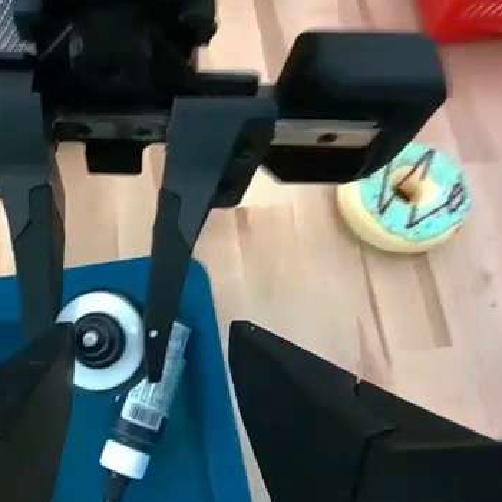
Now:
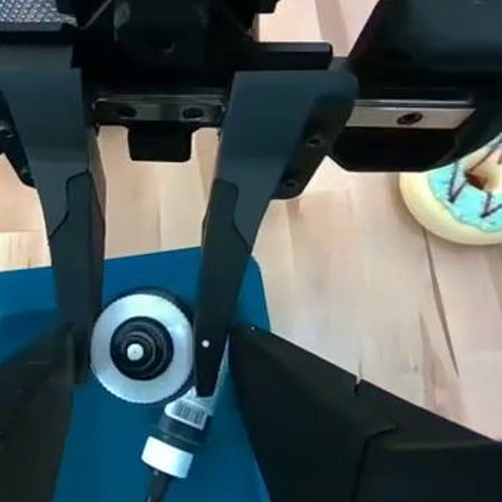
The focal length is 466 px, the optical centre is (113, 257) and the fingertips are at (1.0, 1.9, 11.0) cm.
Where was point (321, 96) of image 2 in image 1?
[250, 119]
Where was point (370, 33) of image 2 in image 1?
[290, 67]
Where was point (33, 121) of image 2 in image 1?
out of view
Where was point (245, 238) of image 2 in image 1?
[187, 242]
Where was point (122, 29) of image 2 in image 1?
[77, 59]
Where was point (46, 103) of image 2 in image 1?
[9, 123]
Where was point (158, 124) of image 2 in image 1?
[112, 141]
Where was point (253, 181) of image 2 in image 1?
[193, 191]
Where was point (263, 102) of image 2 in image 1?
[199, 123]
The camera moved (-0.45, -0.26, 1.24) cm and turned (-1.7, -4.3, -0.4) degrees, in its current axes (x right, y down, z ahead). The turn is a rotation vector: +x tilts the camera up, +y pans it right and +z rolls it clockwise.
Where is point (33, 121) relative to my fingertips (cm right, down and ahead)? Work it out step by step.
Match in image 1: out of view, so can't triangulate
Estimated depth ≈ 12.1 cm
Right of the camera = (x - centre x) × depth / focal length = (33 - 113) × 12.1 / 466 = -2.1 cm
Down from the camera = (y - centre y) × depth / focal length = (121 - 257) × 12.1 / 466 = -3.5 cm
From the fingertips = (right, down, depth) - fingertips = (-2.1, -3.5, 12.1) - (1.0, 1.9, 11.0) = (-3.1, -5.4, 1.1) cm
If I closed now, would that point be between the fingertips? no
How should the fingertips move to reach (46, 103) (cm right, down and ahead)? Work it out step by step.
Match in image 1: (9, 123)
Lens distortion: small
With the camera's turn undone = (9, 123) rotated by (1.7, 4.3, 0.4) degrees = (45, 109)
Shift in y = 109 - 103 = 6 px, too small to triangulate
Estimated depth ≈ 11.9 cm
Right of the camera = (x - centre x) × depth / focal length = (46 - 113) × 11.9 / 466 = -1.7 cm
Down from the camera = (y - centre y) × depth / focal length = (103 - 257) × 11.9 / 466 = -3.9 cm
From the fingertips = (right, down, depth) - fingertips = (-1.7, -3.9, 11.9) - (1.0, 1.9, 11.0) = (-2.7, -5.8, 0.9) cm
If I closed now, would that point be between the fingertips? no
